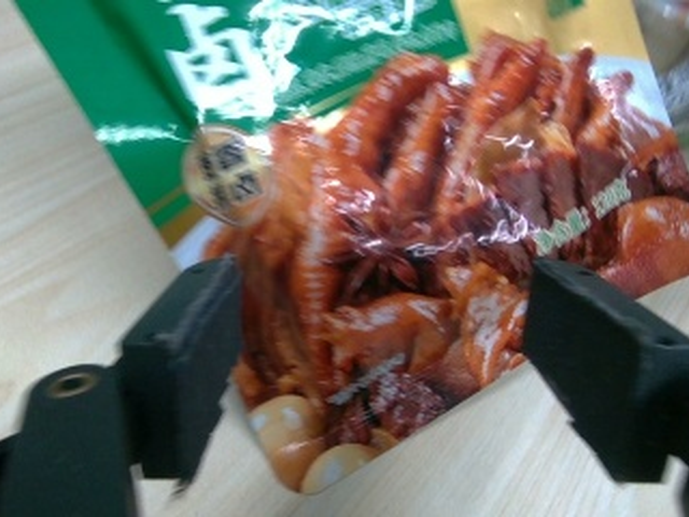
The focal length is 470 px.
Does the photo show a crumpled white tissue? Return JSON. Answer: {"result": false}
